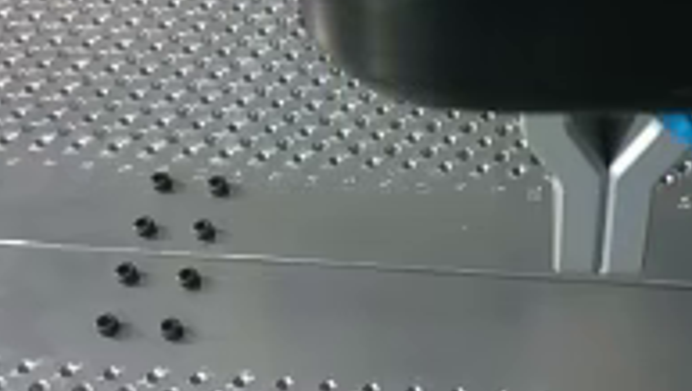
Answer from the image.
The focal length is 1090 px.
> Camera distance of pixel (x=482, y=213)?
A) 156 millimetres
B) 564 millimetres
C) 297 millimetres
B
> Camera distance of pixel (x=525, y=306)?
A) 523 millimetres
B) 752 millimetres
A
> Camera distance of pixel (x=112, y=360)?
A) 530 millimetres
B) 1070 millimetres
A
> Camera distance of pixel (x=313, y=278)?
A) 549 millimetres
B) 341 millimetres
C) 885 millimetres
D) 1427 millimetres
A
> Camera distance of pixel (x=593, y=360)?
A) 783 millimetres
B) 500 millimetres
B
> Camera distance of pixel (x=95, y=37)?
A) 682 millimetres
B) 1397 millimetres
A
